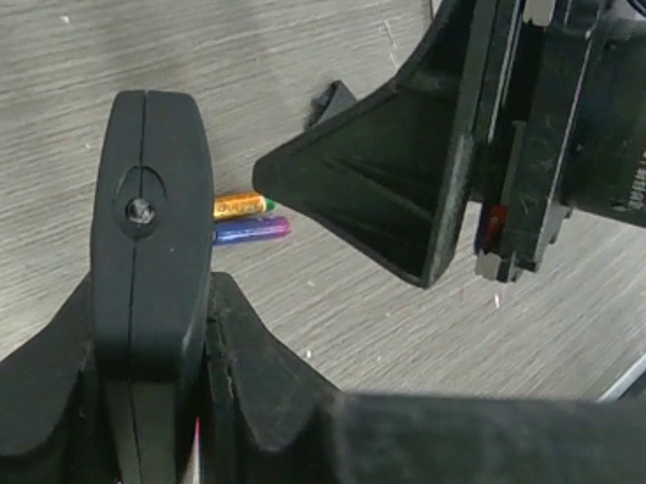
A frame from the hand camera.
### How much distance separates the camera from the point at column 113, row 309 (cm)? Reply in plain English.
The z-distance from the camera to the point at column 113, row 309 is 8.2 cm.

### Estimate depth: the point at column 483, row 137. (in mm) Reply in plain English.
Looking through the camera, the point at column 483, row 137 is about 216 mm away.

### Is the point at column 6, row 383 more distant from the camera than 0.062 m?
Yes

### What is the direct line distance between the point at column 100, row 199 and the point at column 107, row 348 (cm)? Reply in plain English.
The segment joining the point at column 100, row 199 and the point at column 107, row 348 has a length of 1.7 cm.

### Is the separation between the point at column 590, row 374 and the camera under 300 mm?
No

